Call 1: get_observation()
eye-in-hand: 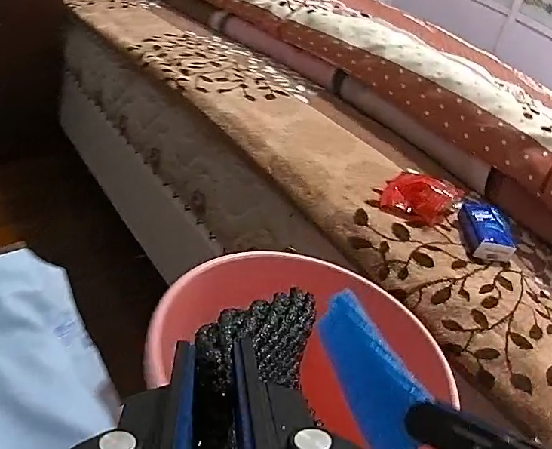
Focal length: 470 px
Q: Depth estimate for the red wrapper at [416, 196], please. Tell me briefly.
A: Close to 0.543 m.
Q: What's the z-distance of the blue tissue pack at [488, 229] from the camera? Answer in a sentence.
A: The camera is 0.512 m from the blue tissue pack at [488, 229].
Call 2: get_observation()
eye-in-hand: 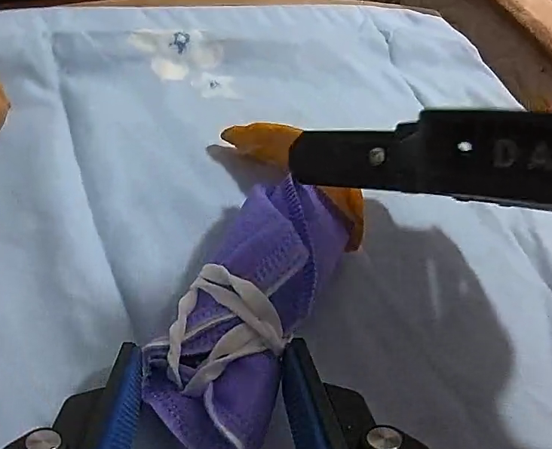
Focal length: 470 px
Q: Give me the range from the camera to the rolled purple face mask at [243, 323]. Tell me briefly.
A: Close to 0.118 m.
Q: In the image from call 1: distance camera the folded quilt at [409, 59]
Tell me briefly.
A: About 0.705 m.
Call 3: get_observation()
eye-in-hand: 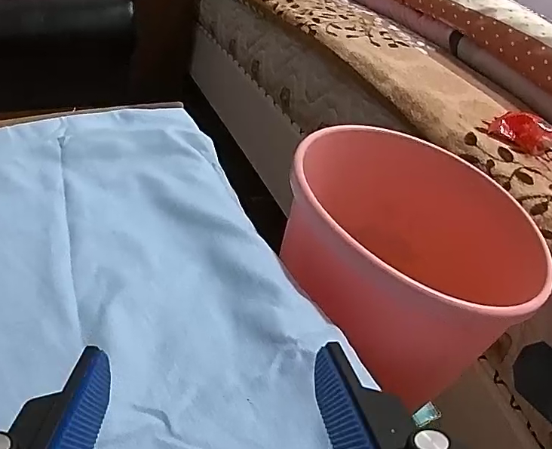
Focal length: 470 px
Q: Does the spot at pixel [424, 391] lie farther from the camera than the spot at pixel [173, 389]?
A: yes
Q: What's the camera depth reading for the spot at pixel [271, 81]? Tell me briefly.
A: 0.969 m, roughly.
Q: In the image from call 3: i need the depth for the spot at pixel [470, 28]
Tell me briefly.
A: 0.771 m.
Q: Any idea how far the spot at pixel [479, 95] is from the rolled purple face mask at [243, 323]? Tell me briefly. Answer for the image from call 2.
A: approx 0.274 m
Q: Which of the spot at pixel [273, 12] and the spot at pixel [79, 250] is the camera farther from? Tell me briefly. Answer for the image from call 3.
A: the spot at pixel [273, 12]
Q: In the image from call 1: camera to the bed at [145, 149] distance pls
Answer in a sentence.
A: It's 0.875 m away.
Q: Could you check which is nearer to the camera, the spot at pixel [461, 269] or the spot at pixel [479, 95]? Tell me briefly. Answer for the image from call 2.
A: Should be the spot at pixel [461, 269].
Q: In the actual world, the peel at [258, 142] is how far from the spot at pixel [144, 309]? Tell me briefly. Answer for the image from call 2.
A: Estimated: 0.084 m.
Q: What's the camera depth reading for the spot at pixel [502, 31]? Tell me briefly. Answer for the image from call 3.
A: 0.701 m.
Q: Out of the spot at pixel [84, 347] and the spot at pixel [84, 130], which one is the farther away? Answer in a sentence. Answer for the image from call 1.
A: I think the spot at pixel [84, 130].
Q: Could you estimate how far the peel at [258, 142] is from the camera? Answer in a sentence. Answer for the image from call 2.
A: It's roughly 0.187 m from the lens.
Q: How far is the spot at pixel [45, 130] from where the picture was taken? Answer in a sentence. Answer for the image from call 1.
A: It's about 1.236 m away.
